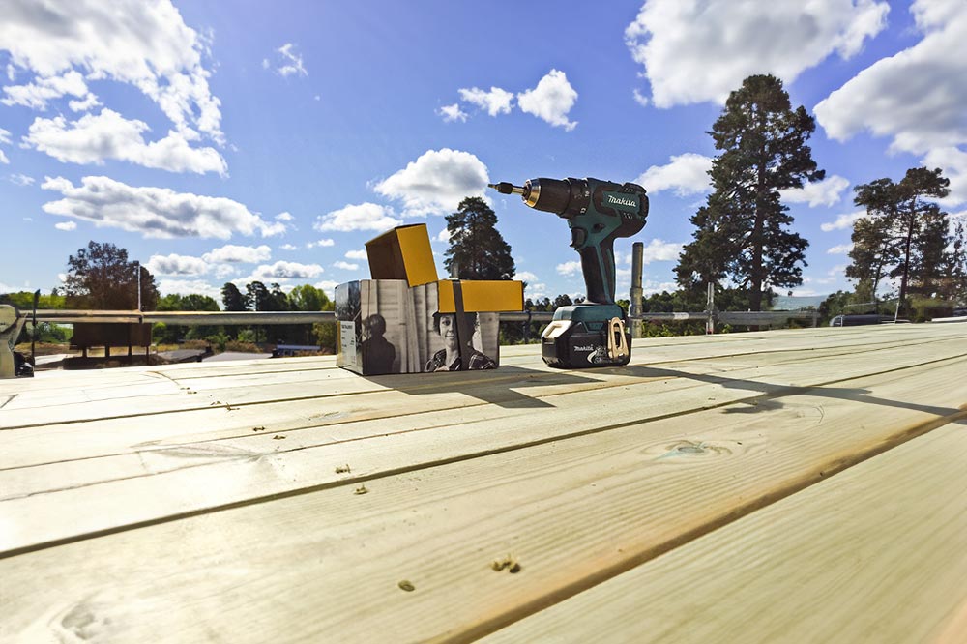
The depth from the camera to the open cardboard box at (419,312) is 27.8 inches.
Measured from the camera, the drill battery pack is 28.8 inches away.
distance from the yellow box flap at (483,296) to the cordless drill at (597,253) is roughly 6.7 inches
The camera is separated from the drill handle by 30.9 inches.
